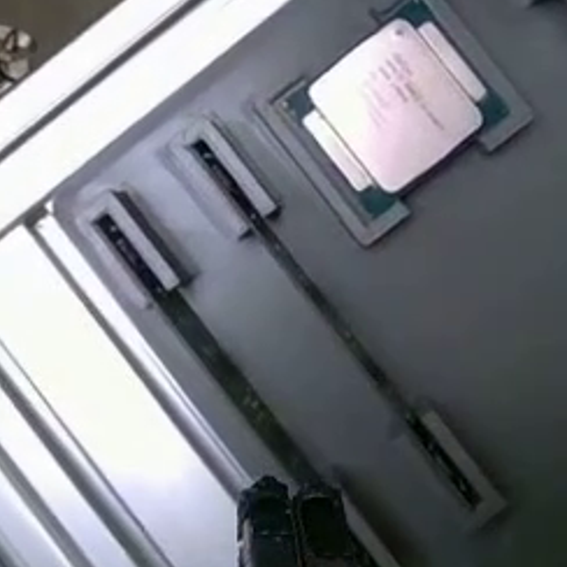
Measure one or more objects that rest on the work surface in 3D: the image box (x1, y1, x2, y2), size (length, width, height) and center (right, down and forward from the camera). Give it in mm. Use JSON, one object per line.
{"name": "grey plastic holder", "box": [167, 119, 279, 239], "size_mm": [35, 20, 28], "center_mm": [-19, -30, 281]}

